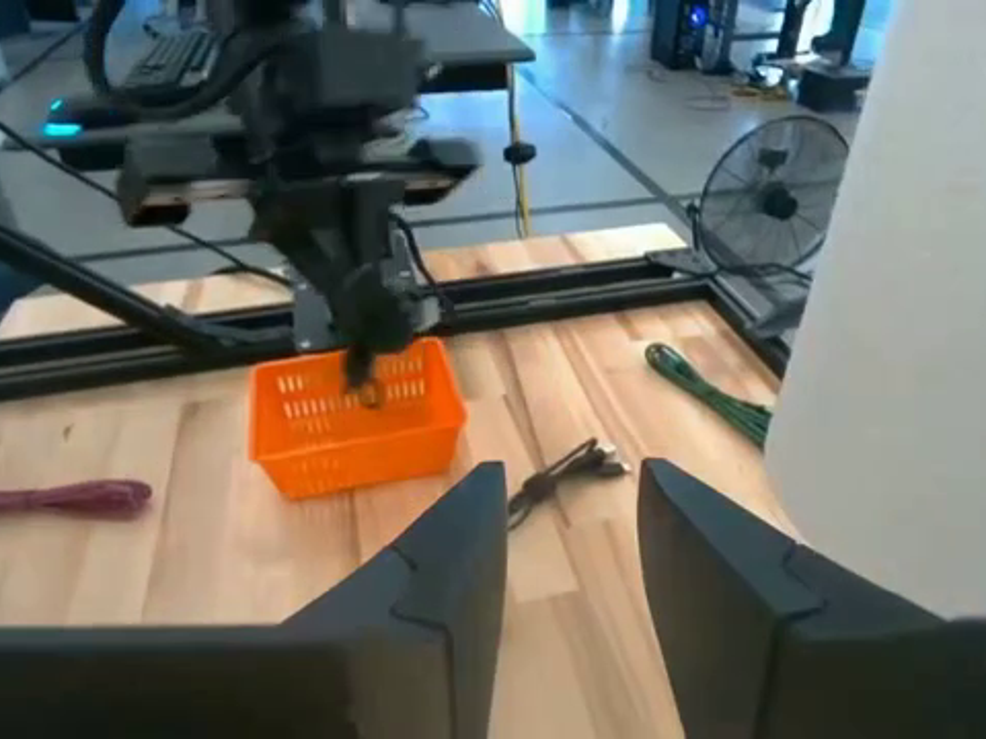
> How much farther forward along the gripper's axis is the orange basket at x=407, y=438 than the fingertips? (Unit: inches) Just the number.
13
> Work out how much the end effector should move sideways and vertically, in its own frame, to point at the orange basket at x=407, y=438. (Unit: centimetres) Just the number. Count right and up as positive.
-9, -15
